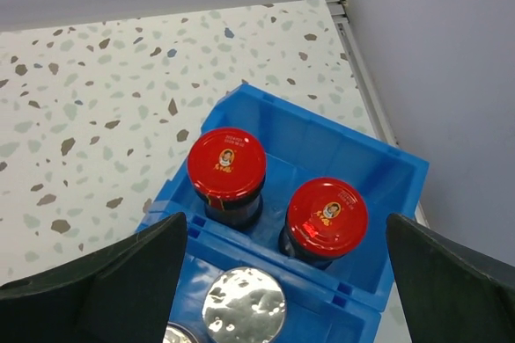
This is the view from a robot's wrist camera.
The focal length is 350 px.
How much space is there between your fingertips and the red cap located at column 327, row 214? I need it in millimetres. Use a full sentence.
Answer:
Measured at the fingertips, my distance to the red cap located at column 327, row 214 is 134 mm.
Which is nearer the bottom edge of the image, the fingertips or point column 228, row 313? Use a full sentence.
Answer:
Point column 228, row 313 is nearer the bottom of the image than the fingertips.
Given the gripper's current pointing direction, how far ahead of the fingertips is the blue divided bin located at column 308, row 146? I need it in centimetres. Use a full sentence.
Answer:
The forward distance from the fingertips along the tool axis to the blue divided bin located at column 308, row 146 is 19.4 cm.
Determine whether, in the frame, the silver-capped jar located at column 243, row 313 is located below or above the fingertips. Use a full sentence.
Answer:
In the frame, the silver-capped jar located at column 243, row 313 is below the fingertips.
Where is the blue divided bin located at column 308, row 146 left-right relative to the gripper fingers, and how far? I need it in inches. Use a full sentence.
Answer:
The left/right displacement of the blue divided bin located at column 308, row 146 relative to the tool tip is 0.9 in right.
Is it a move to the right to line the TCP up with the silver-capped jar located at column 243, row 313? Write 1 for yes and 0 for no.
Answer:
0
